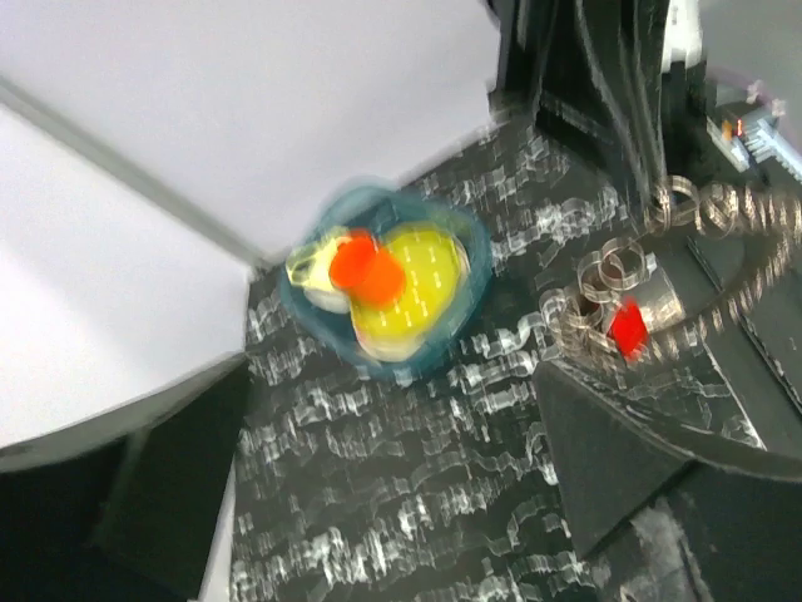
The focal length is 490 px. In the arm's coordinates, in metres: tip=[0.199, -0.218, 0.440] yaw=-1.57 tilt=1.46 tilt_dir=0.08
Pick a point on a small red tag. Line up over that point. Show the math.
Small red tag: pixel (628, 329)
Where the gripper would land: (654, 539)
Gap right in the image ≈ 0.052 m, ignoring height (the point only appears left of the landing spot because of the viewpoint)
Gap up in the image ≈ 0.070 m
Image right, in the arm's axes = (cos(yaw), sin(yaw)) = (cos(-1.57), sin(-1.57)) = (0.001, -1.000)
Image up, in the arm's axes = (-sin(yaw), cos(yaw)) = (1.000, 0.001)
Move = gap right × image right + gap up × image up = 0.052 × (0.001, -1.000) + 0.070 × (1.000, 0.001) = (0.070, -0.052) m
Goal = tip + move = (0.199, -0.218) + (0.070, -0.052) = (0.269, -0.270) m
Distance to move = √(0.070² + (-0.052)²) = 0.087 m
Lined up before the move (within 0.02 m)? 0.087 ≥ 0.02, so no
